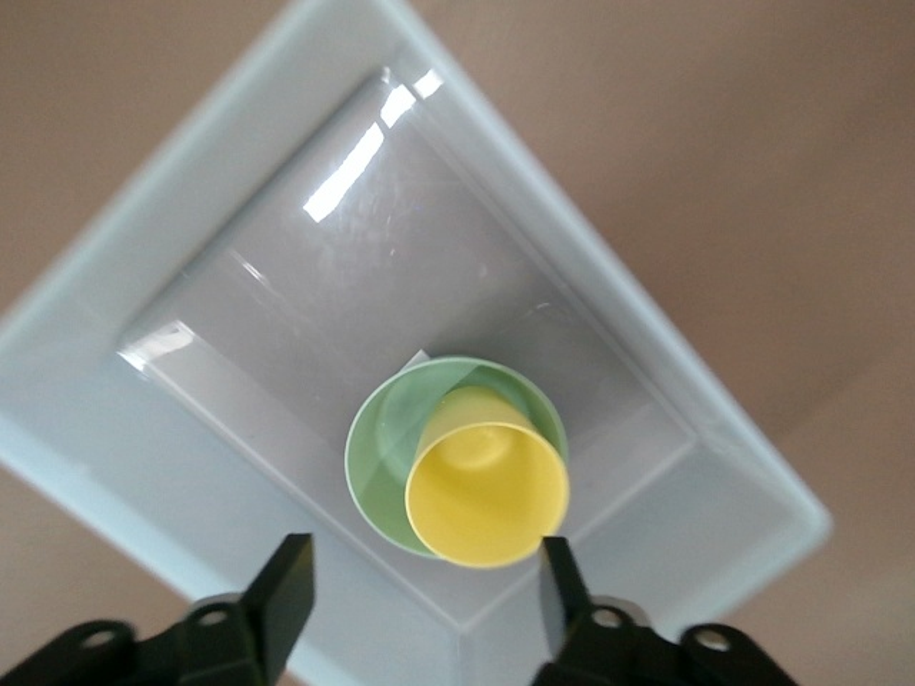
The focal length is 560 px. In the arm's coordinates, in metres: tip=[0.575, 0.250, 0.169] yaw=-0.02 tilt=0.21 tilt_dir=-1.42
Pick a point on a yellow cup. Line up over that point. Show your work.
Yellow cup: at (488, 482)
Going straight down, the gripper lands at: (433, 371)
Offset right in the image ≈ 0.031 m
Offset up in the image ≈ -0.064 m
Image right, in the arm's axes = (cos(yaw), sin(yaw)) = (cos(-0.02), sin(-0.02)) = (1.000, -0.020)
Image up, in the arm's axes = (-sin(yaw), cos(yaw)) = (0.020, 1.000)
Move = offset right * image right + offset up * image up = 0.031 * (1.000, -0.020) + (-0.064) * (0.020, 1.000) = (0.030, -0.065) m
New position = tip + move = (0.575, 0.250) + (0.030, -0.065) = (0.605, 0.185) m
Length of the move = sqrt(0.030^2 + (-0.065)^2) = 0.072 m
Lined up to begin with (within 0.02 m)? 0.072 >= 0.02, so no
